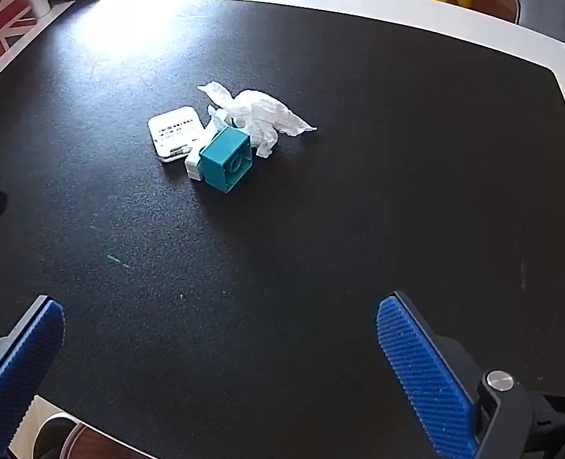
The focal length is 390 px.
Q1. Estimate depth: the spot at x=332, y=98.
A1. 32.0 cm

Q2. Estimate depth: the spot at x=253, y=341.
A2. 21.8 cm

Q3. Estimate depth: the spot at x=322, y=265.
A3. 24.4 cm

Q4. Estimate depth: the spot at x=415, y=137.
A4. 29.9 cm

